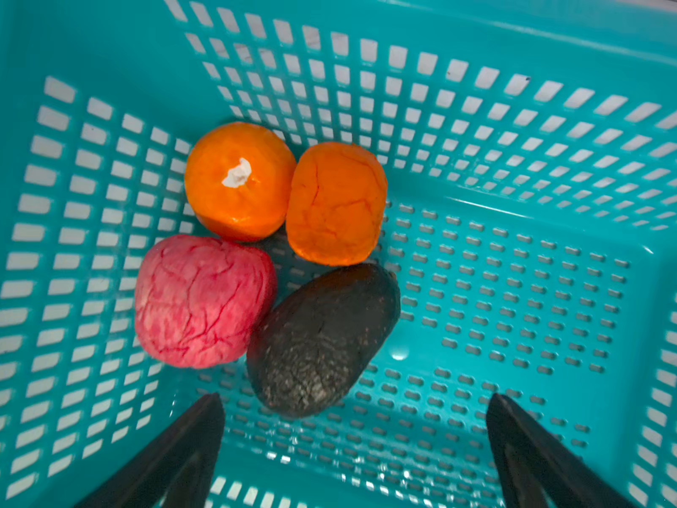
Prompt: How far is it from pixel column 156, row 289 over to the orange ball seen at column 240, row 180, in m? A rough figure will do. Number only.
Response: 0.06

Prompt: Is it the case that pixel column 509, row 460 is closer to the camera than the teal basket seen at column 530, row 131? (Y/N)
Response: Y.

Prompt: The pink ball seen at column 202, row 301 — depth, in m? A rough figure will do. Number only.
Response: 0.14

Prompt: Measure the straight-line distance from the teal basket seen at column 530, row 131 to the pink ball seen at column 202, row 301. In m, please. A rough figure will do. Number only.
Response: 0.16

